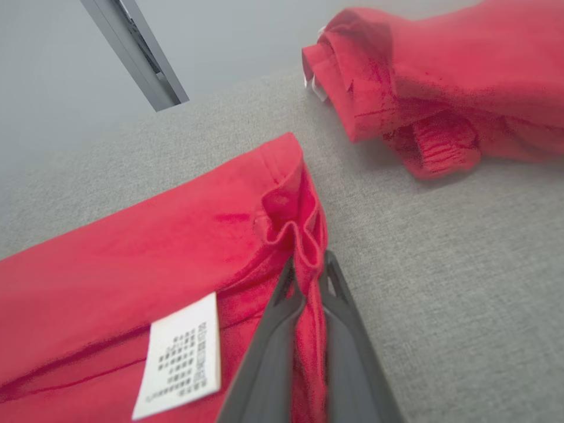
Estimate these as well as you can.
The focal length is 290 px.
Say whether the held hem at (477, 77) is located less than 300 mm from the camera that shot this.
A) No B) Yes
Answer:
B
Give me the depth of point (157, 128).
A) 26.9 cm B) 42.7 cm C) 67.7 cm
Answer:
A
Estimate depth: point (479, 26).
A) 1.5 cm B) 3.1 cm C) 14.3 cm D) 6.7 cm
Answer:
C
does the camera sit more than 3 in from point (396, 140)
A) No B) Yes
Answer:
B
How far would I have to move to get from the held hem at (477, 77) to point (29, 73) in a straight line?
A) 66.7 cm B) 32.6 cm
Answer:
A
